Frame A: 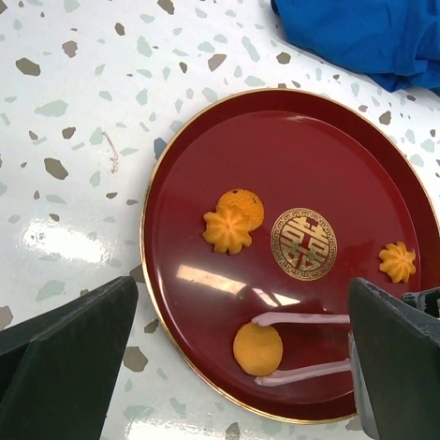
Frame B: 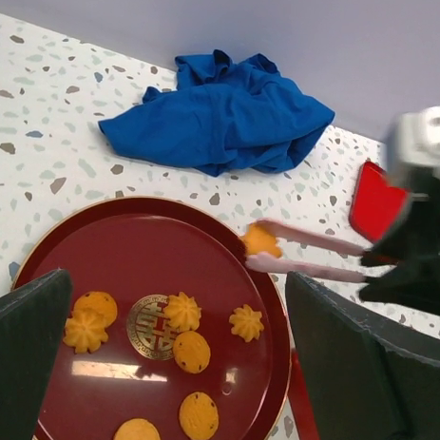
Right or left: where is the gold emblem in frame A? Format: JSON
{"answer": "right"}
